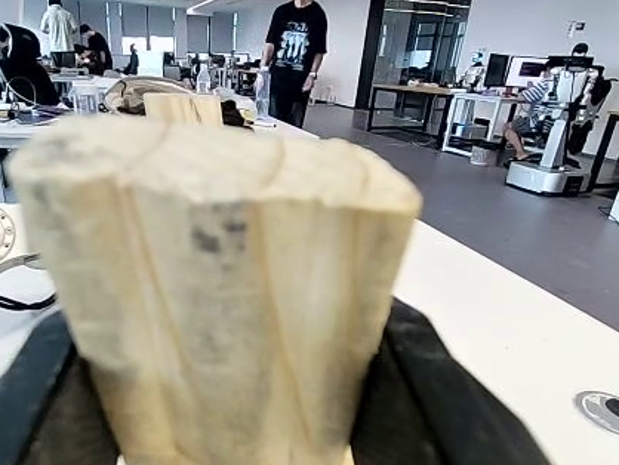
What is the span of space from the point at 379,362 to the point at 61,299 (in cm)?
4.8

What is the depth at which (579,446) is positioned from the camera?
340 millimetres

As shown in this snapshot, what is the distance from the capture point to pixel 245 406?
0.218 ft

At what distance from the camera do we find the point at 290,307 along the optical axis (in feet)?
0.201

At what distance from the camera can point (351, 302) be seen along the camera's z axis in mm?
64

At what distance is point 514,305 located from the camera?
0.517 metres

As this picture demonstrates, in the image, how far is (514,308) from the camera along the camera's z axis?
510 millimetres

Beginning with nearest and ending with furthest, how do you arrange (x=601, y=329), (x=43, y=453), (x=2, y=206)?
(x=43, y=453) → (x=2, y=206) → (x=601, y=329)

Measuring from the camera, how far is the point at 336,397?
7.1 cm

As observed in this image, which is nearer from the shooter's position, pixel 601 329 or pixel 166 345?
pixel 166 345

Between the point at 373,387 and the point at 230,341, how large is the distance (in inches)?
1.00

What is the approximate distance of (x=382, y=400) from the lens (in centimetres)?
7.0

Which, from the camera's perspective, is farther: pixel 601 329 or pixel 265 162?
pixel 601 329

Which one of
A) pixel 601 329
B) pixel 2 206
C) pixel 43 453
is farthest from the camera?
pixel 601 329

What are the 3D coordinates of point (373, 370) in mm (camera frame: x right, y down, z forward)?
(10, 22, 72)

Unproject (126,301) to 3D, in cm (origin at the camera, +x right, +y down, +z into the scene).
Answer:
(-2.5, 0.9, 5.8)

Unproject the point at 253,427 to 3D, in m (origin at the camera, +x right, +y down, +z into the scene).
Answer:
(-0.009, 0.031, 0.069)

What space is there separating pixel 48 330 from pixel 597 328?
536mm

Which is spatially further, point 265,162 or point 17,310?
point 17,310

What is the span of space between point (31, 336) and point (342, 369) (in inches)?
1.88

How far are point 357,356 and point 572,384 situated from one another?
40.8 cm

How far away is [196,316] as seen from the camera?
0.059 meters
